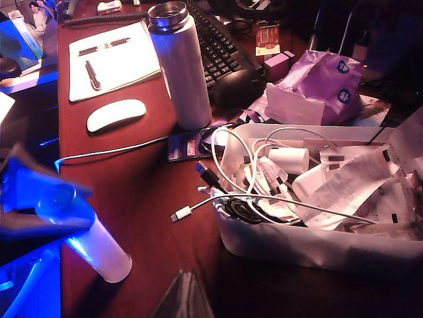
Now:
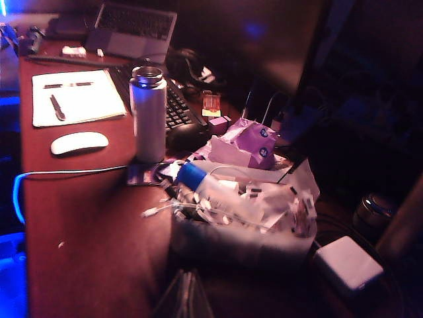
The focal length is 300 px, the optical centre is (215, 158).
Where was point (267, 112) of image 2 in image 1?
[345, 36]
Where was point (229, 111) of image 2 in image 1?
[291, 43]
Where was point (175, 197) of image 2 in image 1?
[216, 186]
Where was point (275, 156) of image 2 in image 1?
[362, 97]
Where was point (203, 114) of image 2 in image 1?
[258, 53]
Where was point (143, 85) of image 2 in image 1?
[163, 29]
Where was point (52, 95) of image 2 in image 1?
[87, 62]
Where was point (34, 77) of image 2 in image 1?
[70, 45]
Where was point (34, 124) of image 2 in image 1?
[71, 98]
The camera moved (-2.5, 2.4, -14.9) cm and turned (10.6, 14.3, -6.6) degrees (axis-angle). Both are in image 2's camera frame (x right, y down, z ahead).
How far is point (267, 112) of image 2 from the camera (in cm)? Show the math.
Match in image 1: (345, 36)
Lens distortion: small
With the camera's turn undone = (345, 36) rotated by (-10.6, -14.3, 6.6) degrees = (267, 113)
Disparity in y = 113 - 112 = 1 px, too small to triangulate
Depth ≈ 79.8 cm
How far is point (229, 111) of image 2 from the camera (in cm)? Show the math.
Match in image 1: (291, 43)
Lens distortion: small
With the camera's turn undone = (291, 43) rotated by (-10.6, -14.3, 6.6) degrees = (221, 110)
Disparity in x = 221 - 229 = -8 px, too small to triangulate
Depth ≈ 87.7 cm
